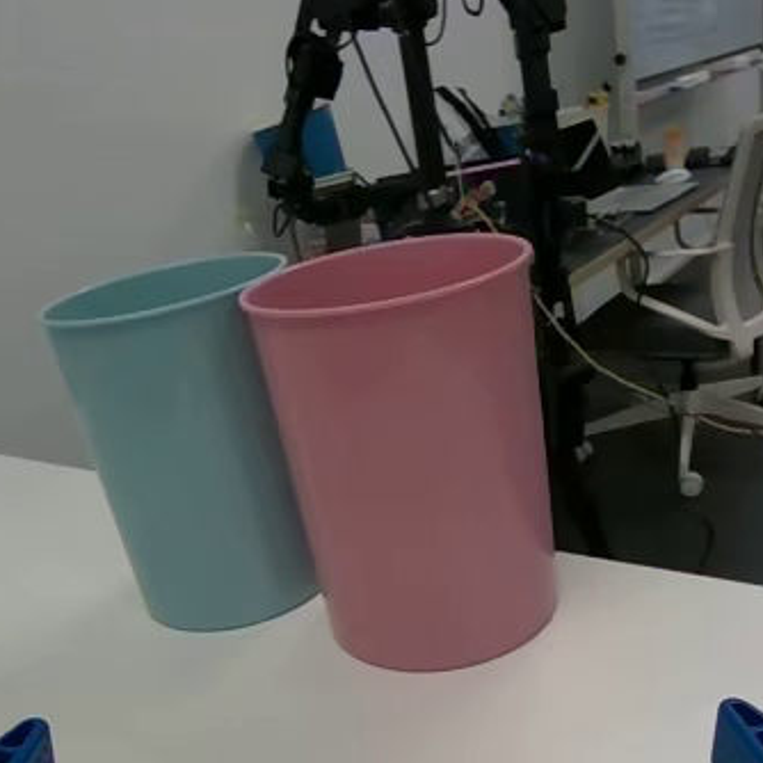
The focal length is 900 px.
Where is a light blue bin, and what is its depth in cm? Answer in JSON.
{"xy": [183, 442], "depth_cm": 54.9}
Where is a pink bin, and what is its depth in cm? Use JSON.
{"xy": [410, 453], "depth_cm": 46.4}
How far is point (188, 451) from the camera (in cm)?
55.2
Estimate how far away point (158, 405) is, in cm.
53.8
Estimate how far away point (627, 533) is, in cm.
223.9
